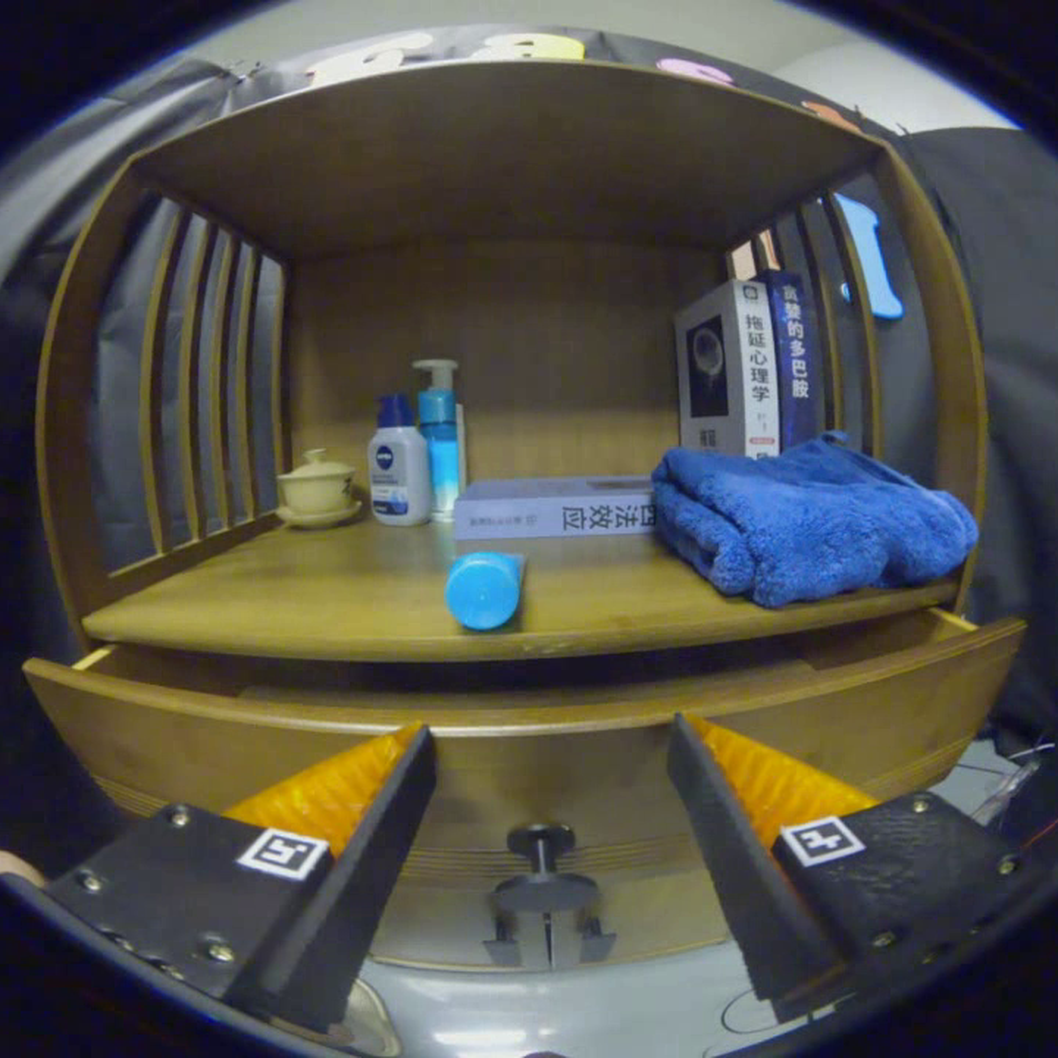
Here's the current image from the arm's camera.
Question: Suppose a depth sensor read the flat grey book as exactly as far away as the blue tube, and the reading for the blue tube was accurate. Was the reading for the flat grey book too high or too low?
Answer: Too low.

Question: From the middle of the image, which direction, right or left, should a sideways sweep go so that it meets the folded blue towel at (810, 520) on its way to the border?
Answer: Right.

